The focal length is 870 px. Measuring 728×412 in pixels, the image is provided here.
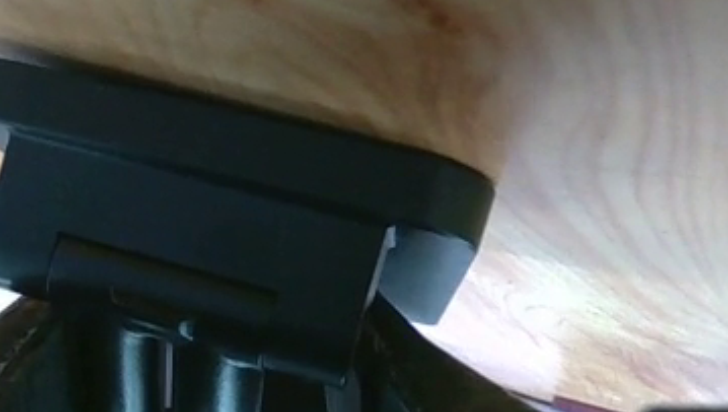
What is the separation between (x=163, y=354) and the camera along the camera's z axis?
117mm

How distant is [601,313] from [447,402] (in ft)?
0.29

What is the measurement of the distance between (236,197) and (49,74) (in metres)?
0.03

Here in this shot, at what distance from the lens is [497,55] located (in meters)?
0.07

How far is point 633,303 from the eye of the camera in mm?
151

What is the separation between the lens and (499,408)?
0.09 meters

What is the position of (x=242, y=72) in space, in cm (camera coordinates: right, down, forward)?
(-1.3, -1.4, 9.1)

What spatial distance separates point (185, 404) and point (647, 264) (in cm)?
6.5

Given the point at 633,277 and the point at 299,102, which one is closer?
the point at 299,102

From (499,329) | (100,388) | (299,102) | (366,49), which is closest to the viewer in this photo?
(366,49)

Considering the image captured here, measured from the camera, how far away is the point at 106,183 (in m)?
0.10

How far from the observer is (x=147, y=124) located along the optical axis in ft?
0.33

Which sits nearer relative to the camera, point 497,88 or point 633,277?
point 497,88

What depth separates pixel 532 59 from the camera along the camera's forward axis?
0.225ft

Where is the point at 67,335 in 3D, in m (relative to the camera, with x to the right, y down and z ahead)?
(-0.039, 0.017, 0.110)

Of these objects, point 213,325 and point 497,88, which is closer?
point 497,88

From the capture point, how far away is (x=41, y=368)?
97mm

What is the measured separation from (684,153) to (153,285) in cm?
6.0

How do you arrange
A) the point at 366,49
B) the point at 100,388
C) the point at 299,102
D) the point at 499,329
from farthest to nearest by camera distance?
the point at 499,329, the point at 100,388, the point at 299,102, the point at 366,49

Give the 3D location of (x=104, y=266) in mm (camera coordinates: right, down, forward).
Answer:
(-32, 8, 105)

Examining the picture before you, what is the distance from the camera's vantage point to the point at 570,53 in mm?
66

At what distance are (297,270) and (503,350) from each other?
203 millimetres

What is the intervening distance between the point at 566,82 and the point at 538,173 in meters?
0.03
